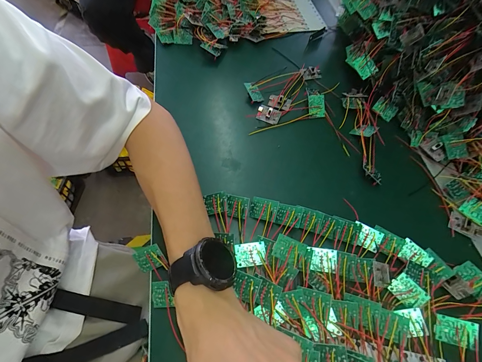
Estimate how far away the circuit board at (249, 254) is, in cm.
29.5
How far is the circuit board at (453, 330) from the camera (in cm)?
26.7
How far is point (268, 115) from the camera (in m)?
0.410
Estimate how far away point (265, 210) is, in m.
0.324
